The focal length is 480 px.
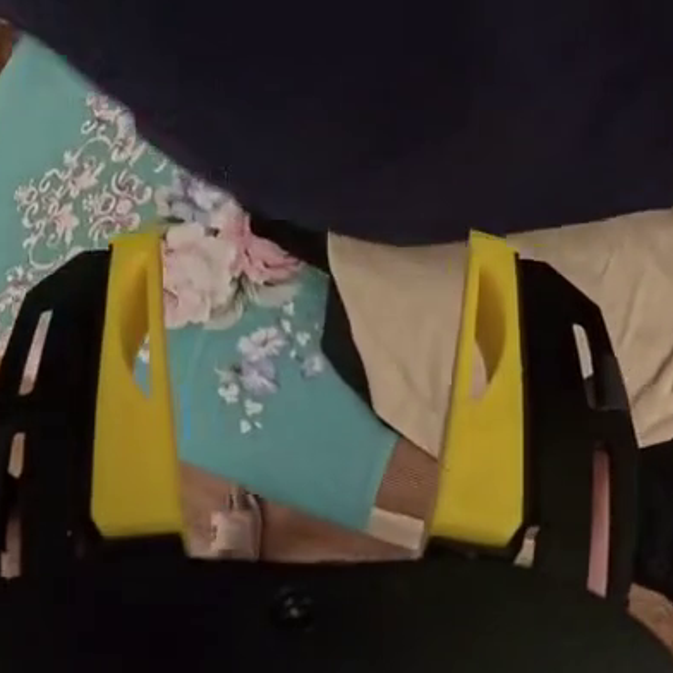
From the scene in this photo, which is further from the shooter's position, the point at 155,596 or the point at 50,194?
the point at 50,194

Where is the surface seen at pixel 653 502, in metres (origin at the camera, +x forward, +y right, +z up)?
(0.363, 0.272, -0.154)

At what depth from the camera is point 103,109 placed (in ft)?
2.340

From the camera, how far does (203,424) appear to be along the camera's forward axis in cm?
52.7

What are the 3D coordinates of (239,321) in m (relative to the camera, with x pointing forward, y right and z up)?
(0.547, -0.111, 0.015)

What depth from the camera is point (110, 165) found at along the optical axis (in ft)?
2.235

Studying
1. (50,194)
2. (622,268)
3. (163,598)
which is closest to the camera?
(163,598)

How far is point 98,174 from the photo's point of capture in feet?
2.251

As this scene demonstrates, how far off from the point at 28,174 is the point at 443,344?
80.9 centimetres

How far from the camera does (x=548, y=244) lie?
0.418 meters

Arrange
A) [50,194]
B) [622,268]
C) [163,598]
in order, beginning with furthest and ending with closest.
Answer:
[50,194], [622,268], [163,598]

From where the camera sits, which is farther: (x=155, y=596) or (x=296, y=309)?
(x=296, y=309)

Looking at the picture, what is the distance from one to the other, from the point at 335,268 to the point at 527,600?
16.86 inches

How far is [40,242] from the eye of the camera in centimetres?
69.3

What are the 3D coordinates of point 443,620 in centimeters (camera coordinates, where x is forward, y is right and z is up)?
(5.1, 1.3, -3.3)

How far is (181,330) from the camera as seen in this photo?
1.851ft

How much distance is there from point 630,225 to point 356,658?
46.8 centimetres

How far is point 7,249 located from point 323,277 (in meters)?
0.599

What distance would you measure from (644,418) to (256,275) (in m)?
0.432

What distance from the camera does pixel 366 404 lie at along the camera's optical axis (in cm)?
47.5

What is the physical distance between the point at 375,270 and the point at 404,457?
0.179m

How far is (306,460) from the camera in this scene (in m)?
0.483
